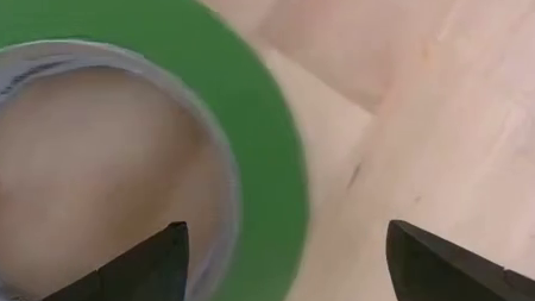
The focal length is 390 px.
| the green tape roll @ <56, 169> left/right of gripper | Left. |
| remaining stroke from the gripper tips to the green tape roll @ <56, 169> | 12 millimetres. |
